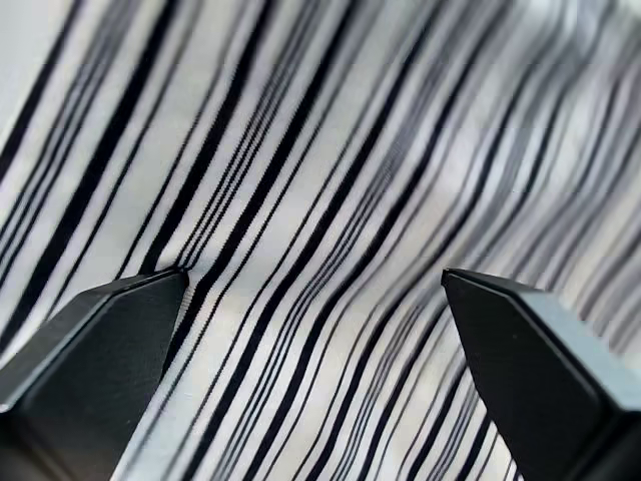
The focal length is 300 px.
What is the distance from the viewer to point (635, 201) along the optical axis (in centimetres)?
11.9

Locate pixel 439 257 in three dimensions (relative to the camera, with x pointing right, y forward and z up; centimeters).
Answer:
(4.7, 11.8, 0.0)

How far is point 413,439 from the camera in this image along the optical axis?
13.4cm

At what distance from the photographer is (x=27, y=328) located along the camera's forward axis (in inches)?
3.58

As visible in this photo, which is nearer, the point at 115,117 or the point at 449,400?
the point at 115,117

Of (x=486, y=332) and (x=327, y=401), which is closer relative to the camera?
(x=486, y=332)

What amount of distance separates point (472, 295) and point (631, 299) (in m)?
0.103

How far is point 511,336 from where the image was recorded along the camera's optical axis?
68mm

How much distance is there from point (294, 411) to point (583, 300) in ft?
0.427

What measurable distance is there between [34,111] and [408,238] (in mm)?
118

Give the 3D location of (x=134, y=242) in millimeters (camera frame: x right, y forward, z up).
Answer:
(-59, 98, 5)

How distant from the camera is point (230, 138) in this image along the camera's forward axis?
0.094 meters

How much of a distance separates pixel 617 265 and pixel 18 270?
0.215 m

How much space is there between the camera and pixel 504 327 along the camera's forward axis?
0.070 m

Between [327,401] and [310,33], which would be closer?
[310,33]

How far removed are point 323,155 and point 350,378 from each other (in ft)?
0.286

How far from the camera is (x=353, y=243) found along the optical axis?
4.29 inches

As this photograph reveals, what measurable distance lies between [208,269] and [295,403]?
6.3cm

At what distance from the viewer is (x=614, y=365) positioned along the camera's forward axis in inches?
2.01

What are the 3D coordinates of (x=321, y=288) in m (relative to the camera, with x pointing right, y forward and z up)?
(0.001, 0.113, -0.011)

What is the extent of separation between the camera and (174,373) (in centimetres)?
10.6
